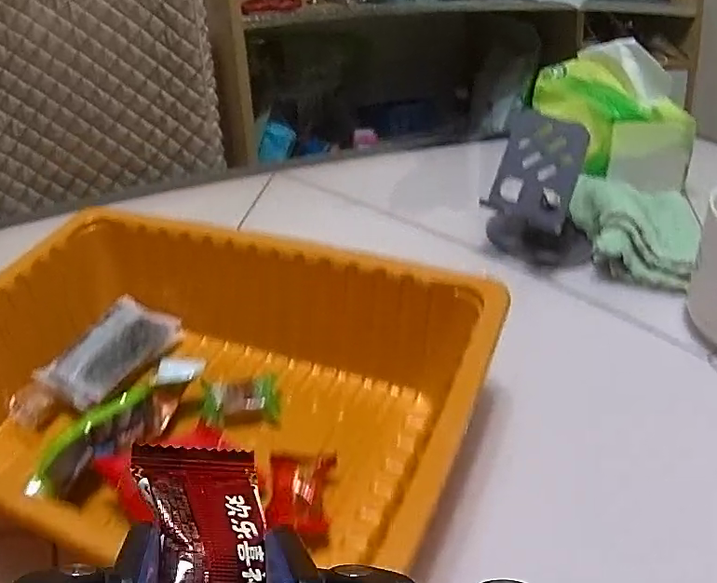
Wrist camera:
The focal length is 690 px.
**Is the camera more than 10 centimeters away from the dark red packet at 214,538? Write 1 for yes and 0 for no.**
1

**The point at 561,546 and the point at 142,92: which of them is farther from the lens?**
The point at 142,92.

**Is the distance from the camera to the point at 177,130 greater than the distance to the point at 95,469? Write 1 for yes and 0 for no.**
1

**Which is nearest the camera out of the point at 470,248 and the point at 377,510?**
The point at 377,510.

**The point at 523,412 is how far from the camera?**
Approx. 37.3 centimeters.

